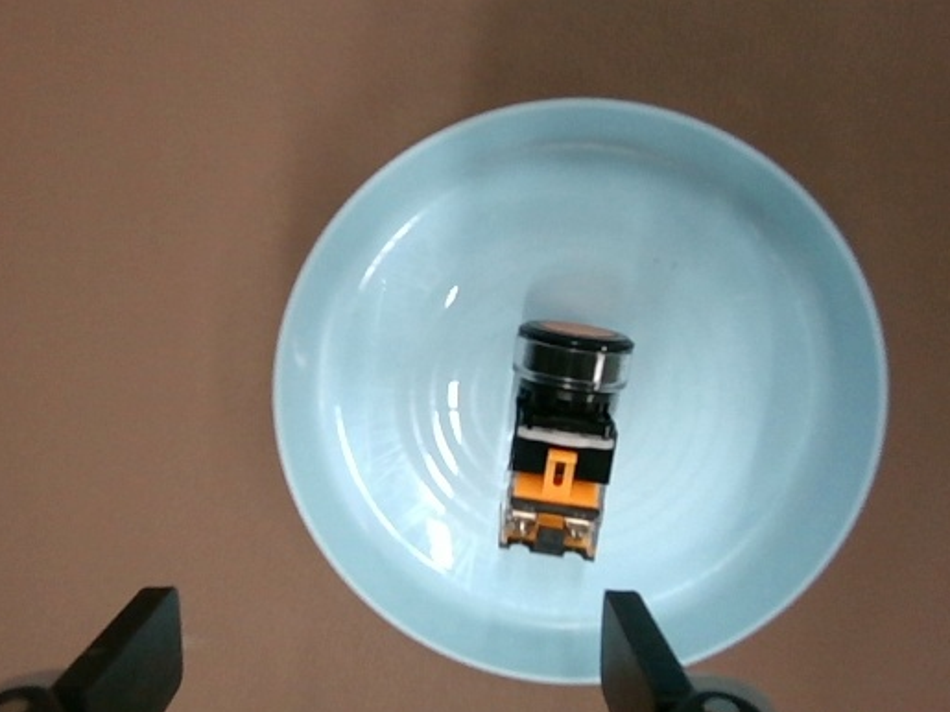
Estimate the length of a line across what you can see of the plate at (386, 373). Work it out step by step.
Actual size ≈ 18.5 cm
Opposite edges: (278, 433), (882, 347)
Size in pixels = √((882 - 278)² + (433 - 347)²) = 610 px
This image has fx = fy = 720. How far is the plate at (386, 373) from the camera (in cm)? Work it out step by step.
Distance from the camera = focal length · actual size / size in pixels = 720 · 18.5 / 610 = 21.8 cm
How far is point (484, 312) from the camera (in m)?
0.231
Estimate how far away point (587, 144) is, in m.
0.214
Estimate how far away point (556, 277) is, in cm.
22.8
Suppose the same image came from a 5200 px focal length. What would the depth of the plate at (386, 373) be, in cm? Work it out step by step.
Distance from the camera = focal length · actual size / size in pixels = 5200 · 18.5 / 610 = 157.7 cm
